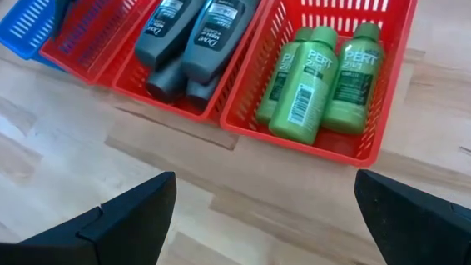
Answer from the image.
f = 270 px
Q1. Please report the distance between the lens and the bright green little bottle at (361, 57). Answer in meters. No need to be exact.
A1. Roughly 0.23 m.

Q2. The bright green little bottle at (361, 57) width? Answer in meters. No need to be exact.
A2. 0.03 m, roughly.

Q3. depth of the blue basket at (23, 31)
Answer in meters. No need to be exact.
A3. Close to 0.37 m.

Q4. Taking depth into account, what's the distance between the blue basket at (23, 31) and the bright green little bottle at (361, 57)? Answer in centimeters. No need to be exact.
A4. Best guess: 44 cm.

